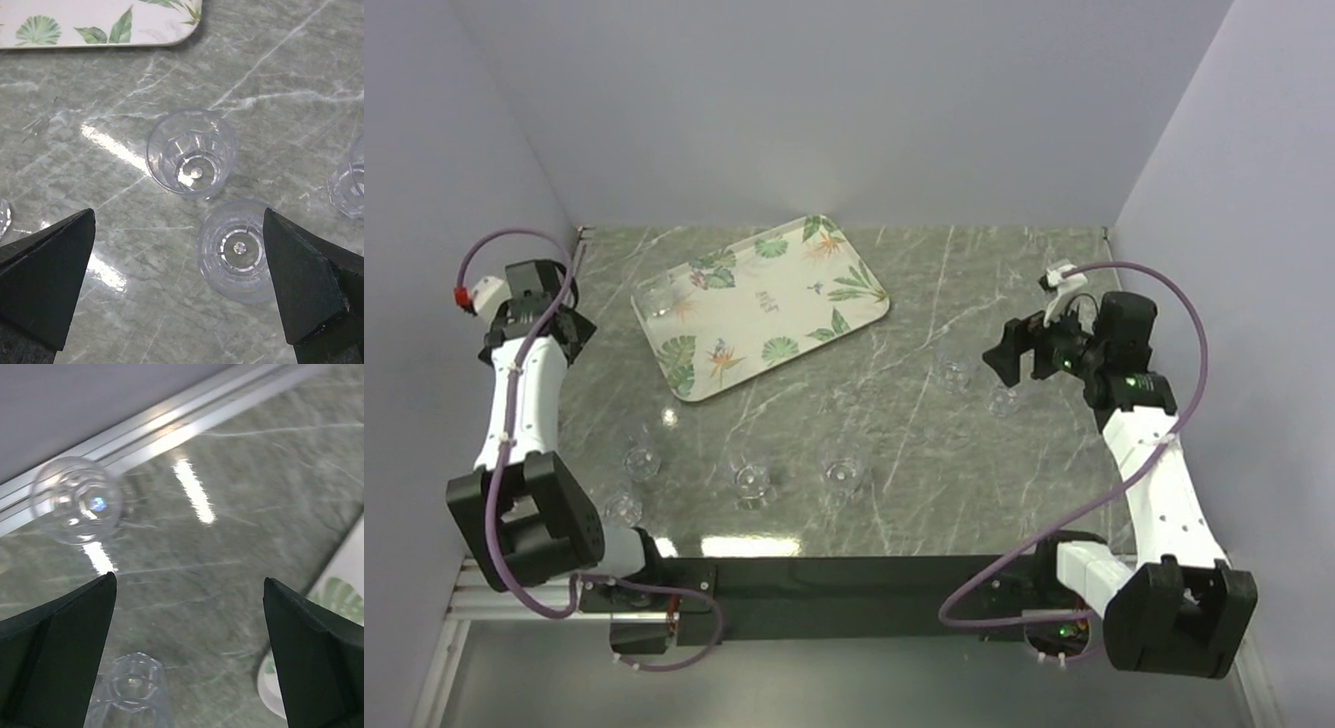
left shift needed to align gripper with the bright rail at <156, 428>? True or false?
true
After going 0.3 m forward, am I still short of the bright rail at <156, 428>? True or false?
false
